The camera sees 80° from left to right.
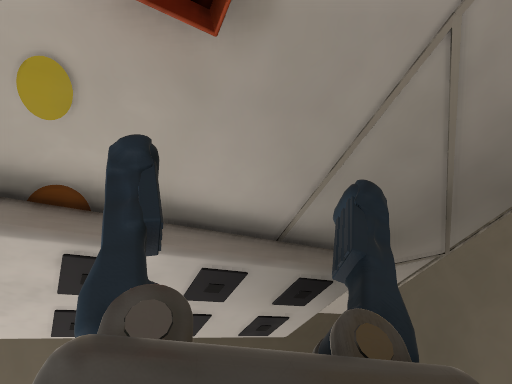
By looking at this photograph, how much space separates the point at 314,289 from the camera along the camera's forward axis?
20.06 inches

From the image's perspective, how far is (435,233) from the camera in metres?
0.556

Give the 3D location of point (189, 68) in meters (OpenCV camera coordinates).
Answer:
(-0.058, -0.107, 0.264)

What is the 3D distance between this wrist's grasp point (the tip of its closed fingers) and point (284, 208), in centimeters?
30.8

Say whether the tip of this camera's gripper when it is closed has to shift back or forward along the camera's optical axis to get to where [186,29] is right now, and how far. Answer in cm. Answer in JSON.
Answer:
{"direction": "forward", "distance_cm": 11.9}

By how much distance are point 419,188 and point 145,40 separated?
1.329 ft

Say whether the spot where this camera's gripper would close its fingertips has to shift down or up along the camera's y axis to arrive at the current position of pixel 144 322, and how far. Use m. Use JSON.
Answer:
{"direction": "down", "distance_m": 0.031}

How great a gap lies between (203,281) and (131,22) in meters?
0.321

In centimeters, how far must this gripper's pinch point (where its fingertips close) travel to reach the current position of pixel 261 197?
27.9

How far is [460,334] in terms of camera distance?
6.829 feet

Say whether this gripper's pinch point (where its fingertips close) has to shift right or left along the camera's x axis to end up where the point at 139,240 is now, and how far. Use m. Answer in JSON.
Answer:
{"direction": "left", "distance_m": 0.029}

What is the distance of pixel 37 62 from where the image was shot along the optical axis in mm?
238

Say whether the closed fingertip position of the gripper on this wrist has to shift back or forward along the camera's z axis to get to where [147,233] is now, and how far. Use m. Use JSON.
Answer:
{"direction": "back", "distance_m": 0.037}

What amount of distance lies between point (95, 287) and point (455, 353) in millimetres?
2687

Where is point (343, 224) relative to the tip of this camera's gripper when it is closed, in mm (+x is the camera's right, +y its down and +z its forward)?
(34, 17, -10)

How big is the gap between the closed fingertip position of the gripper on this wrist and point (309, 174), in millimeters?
272

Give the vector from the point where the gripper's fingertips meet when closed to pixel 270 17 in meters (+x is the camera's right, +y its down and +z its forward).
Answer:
(0.013, -0.136, 0.123)

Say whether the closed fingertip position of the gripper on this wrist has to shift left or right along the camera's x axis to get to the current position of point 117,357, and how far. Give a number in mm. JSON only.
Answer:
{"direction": "left", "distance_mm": 18}

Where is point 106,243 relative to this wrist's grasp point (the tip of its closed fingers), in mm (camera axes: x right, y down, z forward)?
(-36, 18, -48)

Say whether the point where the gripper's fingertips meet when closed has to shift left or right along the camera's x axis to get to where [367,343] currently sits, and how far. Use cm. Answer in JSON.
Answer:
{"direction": "right", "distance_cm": 2.6}
